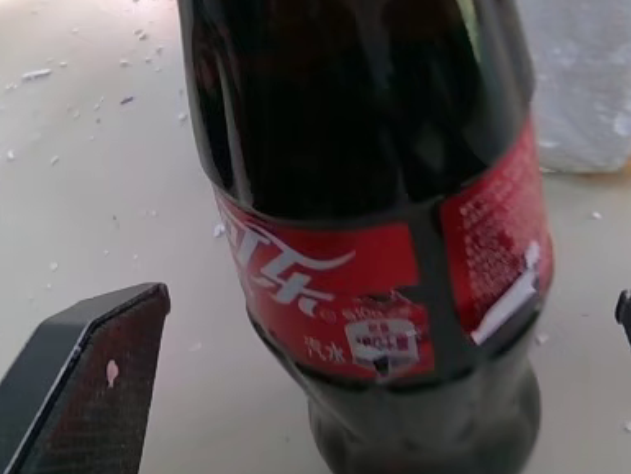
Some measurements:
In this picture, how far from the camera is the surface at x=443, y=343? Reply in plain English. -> Estimated at 10.1 cm.
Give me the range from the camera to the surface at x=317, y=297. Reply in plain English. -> 9.7 cm.
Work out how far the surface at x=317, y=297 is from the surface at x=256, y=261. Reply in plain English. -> Roughly 1.1 cm.
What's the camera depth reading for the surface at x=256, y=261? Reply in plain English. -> Maybe 9.9 cm.
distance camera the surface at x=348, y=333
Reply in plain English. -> I'd say 9.9 cm.
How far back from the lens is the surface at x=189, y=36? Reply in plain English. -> Looks like 8.8 cm.
